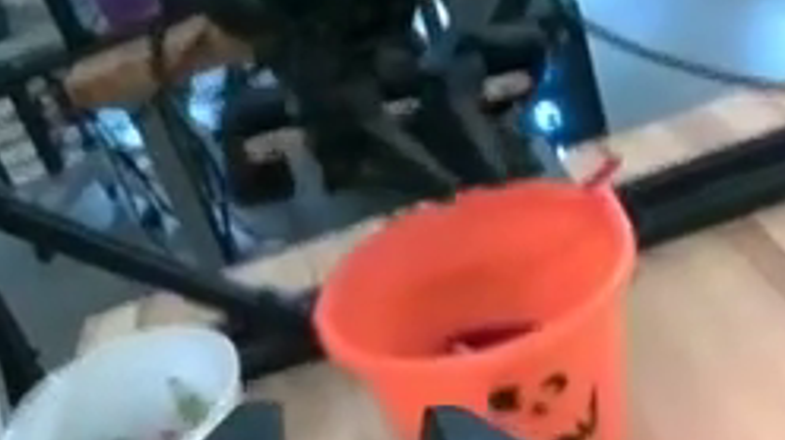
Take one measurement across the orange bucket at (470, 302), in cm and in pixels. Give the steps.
True span ≈ 15.7 cm
Opposite edges: (314, 315), (624, 333)
Span in pixels = √((624 - 314)² + (333 - 315)²) = 311 px
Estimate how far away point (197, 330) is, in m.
0.627
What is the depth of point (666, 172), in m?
0.779
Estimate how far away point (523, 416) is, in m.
0.499
